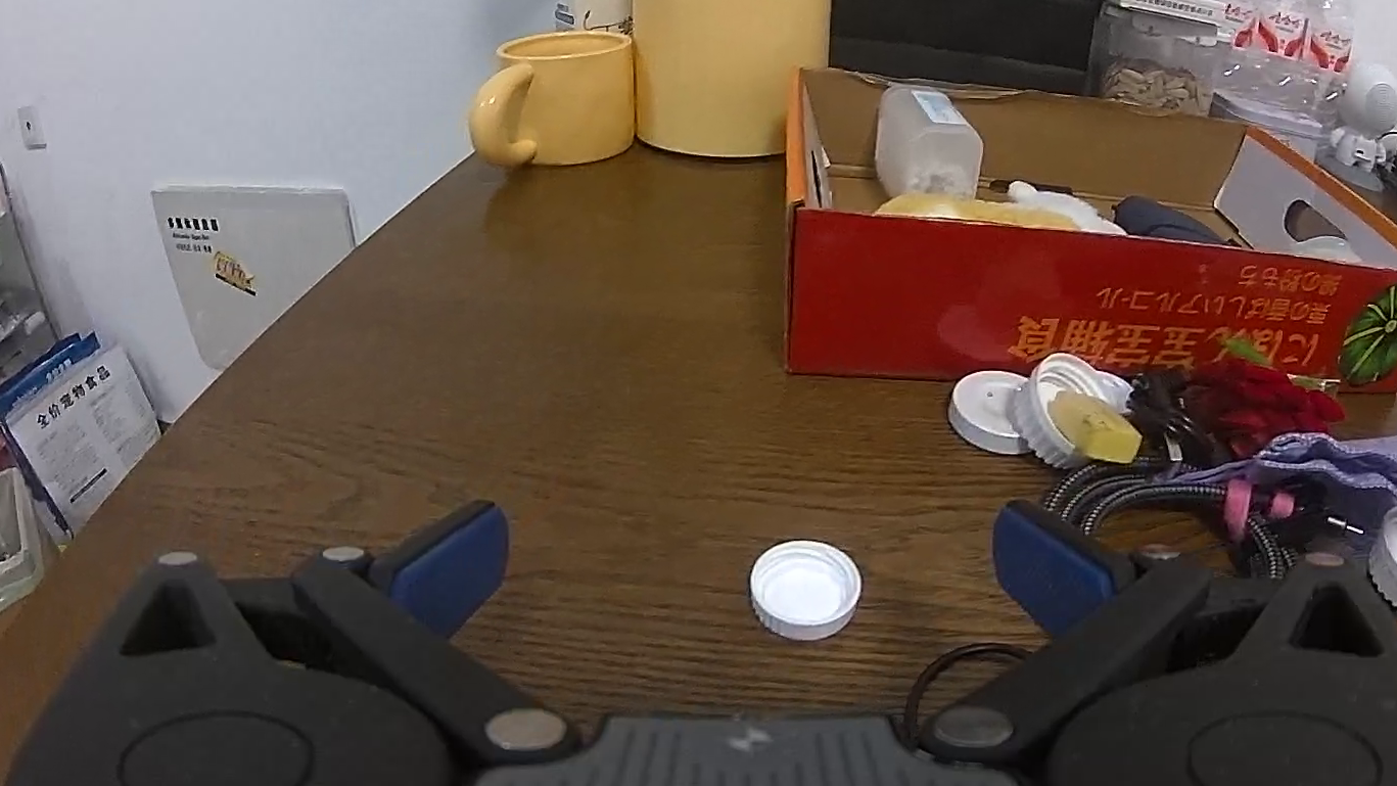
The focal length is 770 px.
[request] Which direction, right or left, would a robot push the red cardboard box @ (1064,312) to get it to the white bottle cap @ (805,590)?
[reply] left
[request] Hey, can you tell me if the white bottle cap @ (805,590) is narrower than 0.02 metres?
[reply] nope
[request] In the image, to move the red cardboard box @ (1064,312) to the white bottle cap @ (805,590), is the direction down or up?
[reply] down
